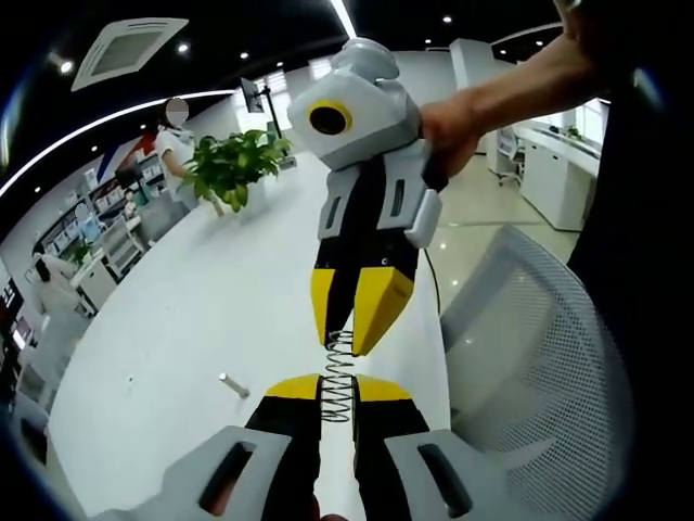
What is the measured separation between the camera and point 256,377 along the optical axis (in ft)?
0.950

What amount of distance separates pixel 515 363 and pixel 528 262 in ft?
0.372

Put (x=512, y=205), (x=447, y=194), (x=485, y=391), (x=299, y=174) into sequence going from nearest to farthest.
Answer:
(x=485, y=391), (x=299, y=174), (x=512, y=205), (x=447, y=194)

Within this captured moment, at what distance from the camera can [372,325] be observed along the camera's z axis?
0.358 feet

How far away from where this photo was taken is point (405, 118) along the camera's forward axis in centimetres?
10.9

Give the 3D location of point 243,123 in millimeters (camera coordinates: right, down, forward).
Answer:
(-2407, -3648, 4425)

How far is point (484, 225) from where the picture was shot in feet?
6.014

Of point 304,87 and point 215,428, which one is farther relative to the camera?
point 304,87

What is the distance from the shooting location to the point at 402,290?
11.2cm

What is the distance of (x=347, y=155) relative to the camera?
146mm

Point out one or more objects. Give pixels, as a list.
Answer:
- grey mesh chair (531, 359)

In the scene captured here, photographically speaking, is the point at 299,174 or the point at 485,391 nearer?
the point at 485,391

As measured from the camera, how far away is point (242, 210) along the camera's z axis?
71.2 centimetres

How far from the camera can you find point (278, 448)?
0.049m

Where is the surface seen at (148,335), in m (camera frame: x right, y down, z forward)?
(-0.466, 0.156, 0.391)

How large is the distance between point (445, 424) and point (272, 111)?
2356mm

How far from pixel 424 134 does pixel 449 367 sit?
0.963 feet

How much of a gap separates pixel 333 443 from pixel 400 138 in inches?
11.46
